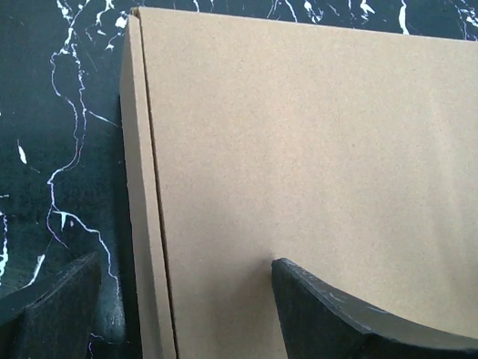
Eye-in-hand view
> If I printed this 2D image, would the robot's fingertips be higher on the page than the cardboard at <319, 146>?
no
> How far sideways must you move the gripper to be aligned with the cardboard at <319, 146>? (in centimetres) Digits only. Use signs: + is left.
-6.2
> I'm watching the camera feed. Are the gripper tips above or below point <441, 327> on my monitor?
above
